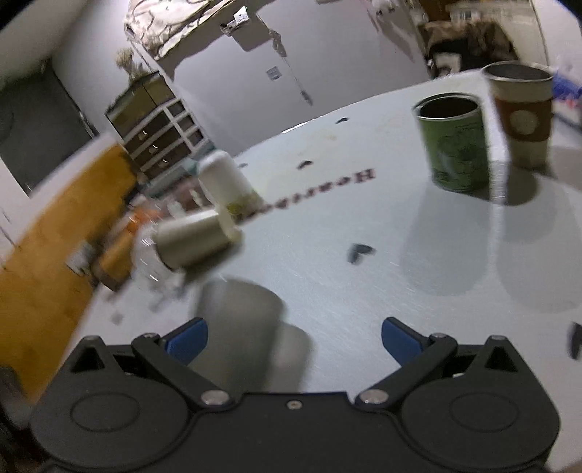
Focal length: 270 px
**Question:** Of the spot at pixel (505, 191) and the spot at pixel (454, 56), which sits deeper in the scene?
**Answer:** My answer is the spot at pixel (454, 56).

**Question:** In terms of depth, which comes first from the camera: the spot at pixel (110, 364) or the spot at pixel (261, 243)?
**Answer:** the spot at pixel (110, 364)

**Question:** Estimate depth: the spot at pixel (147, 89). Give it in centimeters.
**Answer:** Depth: 91.2 centimeters.

